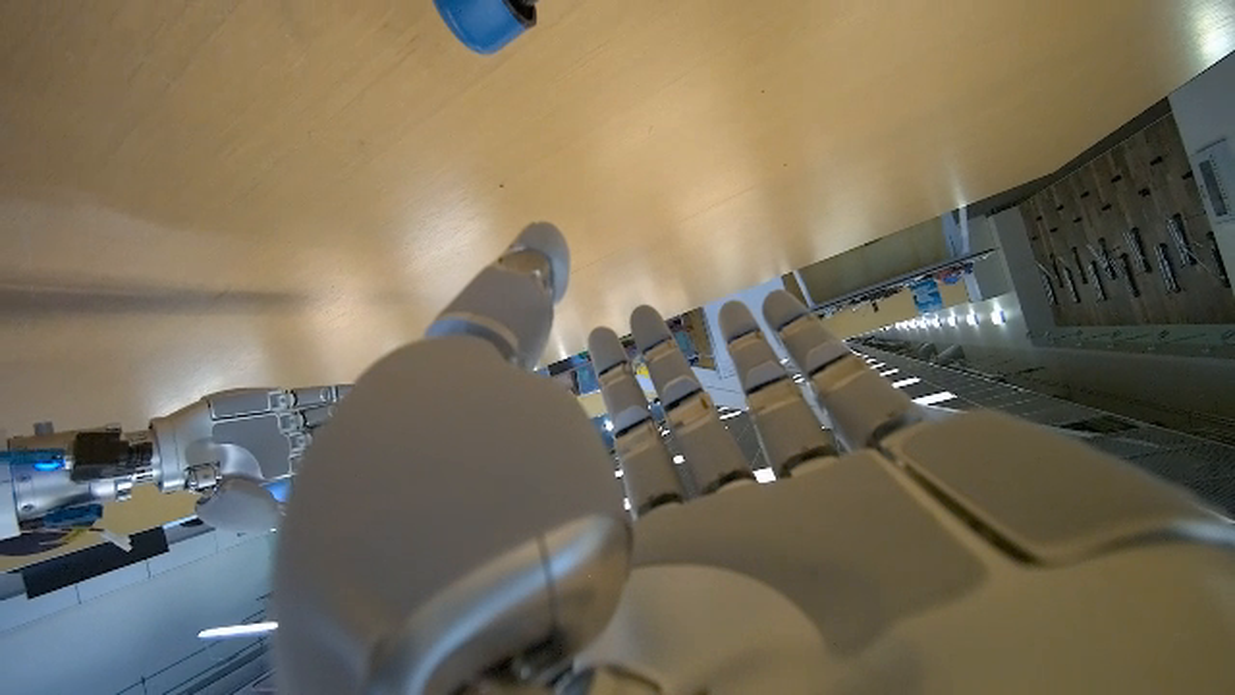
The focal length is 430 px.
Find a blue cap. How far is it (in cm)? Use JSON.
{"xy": [487, 31], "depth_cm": 19.5}
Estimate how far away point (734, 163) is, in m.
0.482
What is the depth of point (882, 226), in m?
1.065
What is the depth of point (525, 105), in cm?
30.2
